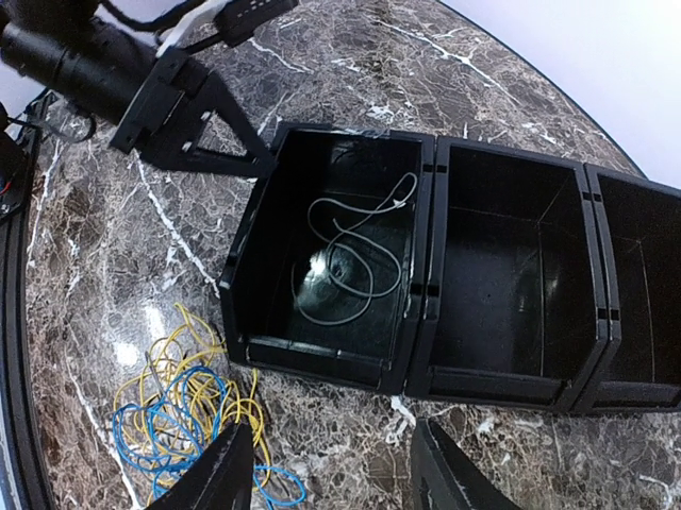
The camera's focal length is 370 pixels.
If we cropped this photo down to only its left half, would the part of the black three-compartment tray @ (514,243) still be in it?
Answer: No
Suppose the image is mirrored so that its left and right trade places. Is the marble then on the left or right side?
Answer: Right
